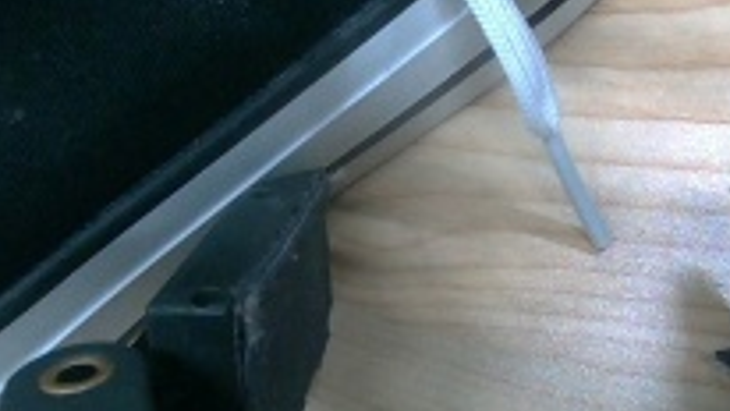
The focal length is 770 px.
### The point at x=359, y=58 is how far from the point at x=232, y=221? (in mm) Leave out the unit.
29

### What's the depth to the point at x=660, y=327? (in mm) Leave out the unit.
106

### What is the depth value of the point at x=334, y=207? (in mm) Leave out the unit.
121

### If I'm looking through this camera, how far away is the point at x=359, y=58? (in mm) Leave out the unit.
97

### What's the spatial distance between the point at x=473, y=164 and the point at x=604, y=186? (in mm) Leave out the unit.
21

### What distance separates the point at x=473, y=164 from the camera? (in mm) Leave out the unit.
122

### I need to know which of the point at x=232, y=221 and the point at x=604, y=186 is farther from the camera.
point at x=604, y=186

